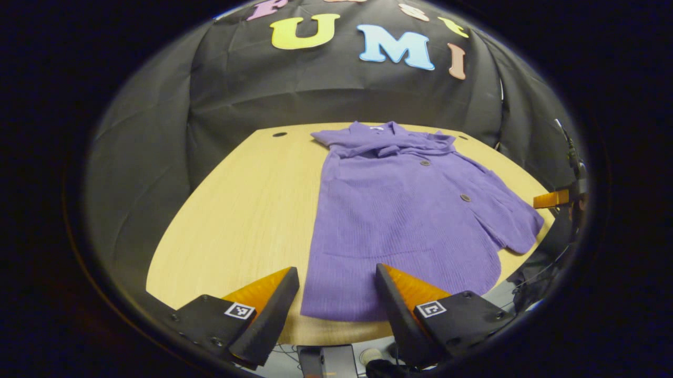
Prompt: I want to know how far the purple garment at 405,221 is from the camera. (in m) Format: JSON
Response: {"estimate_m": 0.235}

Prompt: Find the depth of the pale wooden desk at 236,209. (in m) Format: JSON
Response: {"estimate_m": 0.264}

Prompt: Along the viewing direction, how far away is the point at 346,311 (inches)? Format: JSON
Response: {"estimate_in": 5.1}

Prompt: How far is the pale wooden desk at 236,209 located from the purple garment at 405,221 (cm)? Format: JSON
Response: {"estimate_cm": 28.5}

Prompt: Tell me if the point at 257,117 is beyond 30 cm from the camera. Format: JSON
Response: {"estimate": true}

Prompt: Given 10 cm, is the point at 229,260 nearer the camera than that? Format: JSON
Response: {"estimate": false}

